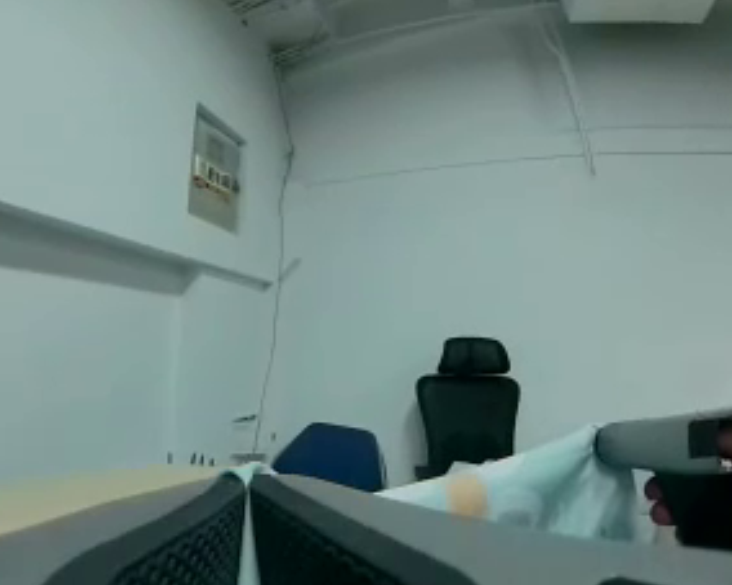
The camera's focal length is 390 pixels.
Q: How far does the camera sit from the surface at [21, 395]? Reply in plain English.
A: It's roughly 0.850 metres from the lens.
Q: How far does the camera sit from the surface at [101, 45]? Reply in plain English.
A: It's roughly 0.971 metres from the lens.
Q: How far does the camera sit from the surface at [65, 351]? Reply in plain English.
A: It's roughly 1.020 metres from the lens.
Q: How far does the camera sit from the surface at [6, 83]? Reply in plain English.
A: It's roughly 0.659 metres from the lens.
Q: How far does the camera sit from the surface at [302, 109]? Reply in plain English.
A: It's roughly 2.379 metres from the lens.
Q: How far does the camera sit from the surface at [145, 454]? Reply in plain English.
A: It's roughly 1.374 metres from the lens.
